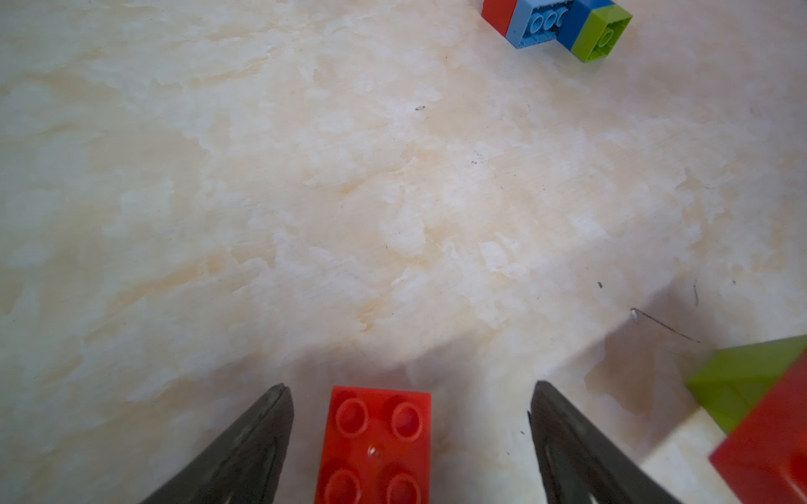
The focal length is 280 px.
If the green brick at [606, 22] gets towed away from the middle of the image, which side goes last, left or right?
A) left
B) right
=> A)
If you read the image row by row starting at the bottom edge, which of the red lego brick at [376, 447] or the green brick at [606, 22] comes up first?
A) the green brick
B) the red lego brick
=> B)
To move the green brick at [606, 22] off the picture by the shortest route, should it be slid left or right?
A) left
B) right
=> B)
